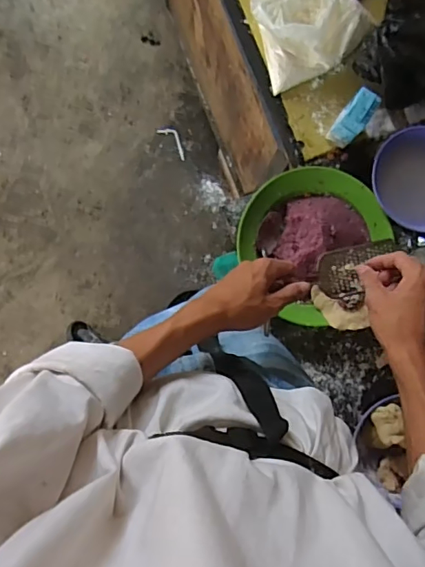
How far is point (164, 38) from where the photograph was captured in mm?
1475

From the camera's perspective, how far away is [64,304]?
4.711ft

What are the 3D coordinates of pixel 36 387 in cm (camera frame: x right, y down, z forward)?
(-12.7, 7.5, 37.2)

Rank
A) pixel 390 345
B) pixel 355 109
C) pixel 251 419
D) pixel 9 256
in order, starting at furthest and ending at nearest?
pixel 9 256, pixel 355 109, pixel 390 345, pixel 251 419

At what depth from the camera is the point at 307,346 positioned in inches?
27.79

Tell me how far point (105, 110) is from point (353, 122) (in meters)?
0.973

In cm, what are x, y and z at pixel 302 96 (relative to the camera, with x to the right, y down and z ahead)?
(13.4, -28.0, 74.3)

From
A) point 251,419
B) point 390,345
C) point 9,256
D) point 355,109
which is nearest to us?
point 251,419

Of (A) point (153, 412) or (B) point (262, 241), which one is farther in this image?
(B) point (262, 241)

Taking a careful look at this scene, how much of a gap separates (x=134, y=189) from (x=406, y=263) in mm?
1034

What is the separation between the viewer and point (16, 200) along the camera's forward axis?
1.432m

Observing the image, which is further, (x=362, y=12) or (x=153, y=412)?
(x=362, y=12)

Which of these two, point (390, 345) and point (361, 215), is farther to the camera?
point (361, 215)

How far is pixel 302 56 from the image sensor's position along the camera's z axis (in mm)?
714

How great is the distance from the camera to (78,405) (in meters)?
0.373

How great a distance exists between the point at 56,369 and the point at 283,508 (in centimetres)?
19.8

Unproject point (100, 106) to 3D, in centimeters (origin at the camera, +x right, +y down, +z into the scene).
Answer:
(-32.0, -50.7, 145.6)

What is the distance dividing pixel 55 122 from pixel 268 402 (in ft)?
4.050

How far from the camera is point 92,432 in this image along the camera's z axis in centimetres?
38.7

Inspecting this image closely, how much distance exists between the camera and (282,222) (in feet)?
2.308

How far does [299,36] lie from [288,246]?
0.951ft

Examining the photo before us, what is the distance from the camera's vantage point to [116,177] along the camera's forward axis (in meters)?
1.451

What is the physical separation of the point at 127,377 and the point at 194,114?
3.920 ft
